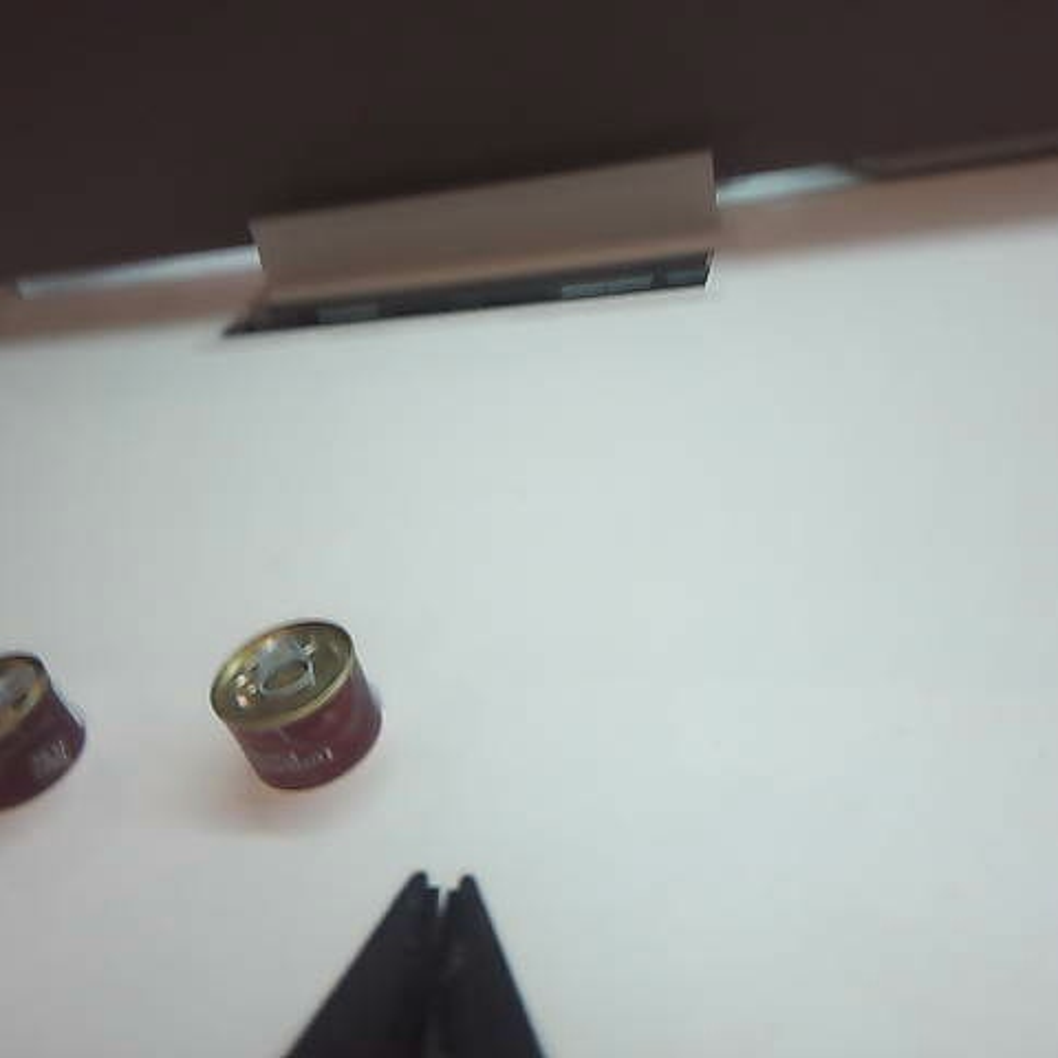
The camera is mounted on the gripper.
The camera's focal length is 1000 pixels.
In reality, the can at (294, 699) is 5 cm wide.
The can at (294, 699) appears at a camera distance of 36 cm.
